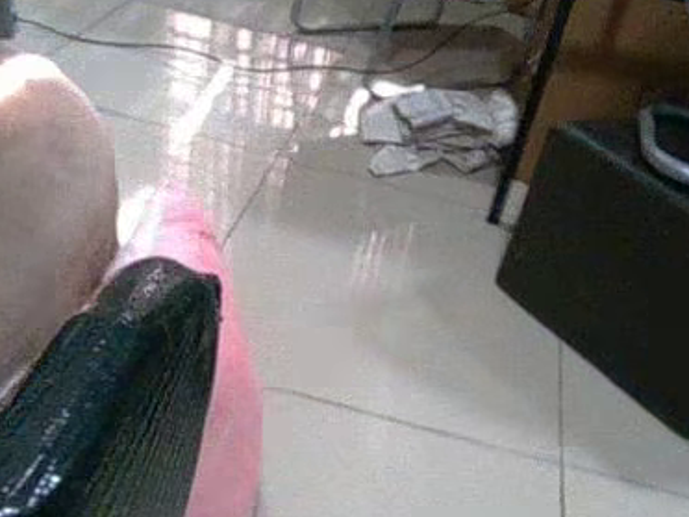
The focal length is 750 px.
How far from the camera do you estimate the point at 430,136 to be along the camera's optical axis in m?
1.447

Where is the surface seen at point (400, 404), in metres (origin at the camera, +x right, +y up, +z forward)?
(0.074, -0.192, 0.994)

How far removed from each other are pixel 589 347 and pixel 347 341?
354mm

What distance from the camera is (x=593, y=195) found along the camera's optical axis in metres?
0.999

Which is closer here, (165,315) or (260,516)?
(165,315)

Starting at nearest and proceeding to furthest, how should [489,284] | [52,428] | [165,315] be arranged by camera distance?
1. [52,428]
2. [165,315]
3. [489,284]

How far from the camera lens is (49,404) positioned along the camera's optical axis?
6.6 centimetres

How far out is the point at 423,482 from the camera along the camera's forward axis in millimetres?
910

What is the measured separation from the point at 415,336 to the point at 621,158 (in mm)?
379

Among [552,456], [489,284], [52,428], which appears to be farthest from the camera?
[489,284]

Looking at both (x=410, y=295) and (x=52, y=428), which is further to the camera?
(x=410, y=295)

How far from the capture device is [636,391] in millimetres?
1046

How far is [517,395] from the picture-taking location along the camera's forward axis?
3.397 feet

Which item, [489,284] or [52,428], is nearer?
[52,428]

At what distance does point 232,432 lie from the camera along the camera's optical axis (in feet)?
2.181

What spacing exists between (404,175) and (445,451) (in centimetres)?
62.3

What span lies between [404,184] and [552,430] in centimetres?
57.4

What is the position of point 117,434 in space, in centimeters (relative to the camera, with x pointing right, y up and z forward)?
(-1.9, -1.5, 6.7)

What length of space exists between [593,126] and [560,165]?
7.0 cm

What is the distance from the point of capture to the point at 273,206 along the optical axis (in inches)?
50.89

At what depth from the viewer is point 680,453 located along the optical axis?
99.2 cm

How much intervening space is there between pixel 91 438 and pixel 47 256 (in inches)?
22.92

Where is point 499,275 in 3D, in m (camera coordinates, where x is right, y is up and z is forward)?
(0.247, -0.028, 1.201)
